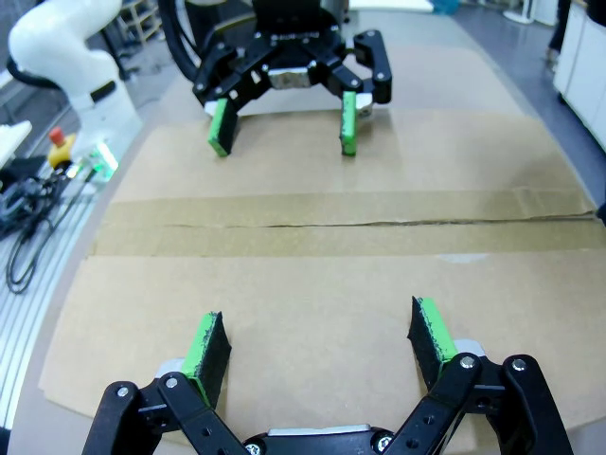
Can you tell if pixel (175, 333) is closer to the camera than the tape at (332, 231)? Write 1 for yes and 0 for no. 1
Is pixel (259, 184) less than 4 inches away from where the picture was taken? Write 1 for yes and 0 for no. 0
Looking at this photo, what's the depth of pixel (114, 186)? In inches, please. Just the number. 16.3
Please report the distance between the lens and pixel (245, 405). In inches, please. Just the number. 5.2
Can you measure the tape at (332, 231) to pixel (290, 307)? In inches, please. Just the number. 2.0
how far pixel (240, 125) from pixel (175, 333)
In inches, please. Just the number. 6.8
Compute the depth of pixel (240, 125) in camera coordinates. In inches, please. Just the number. 10.4
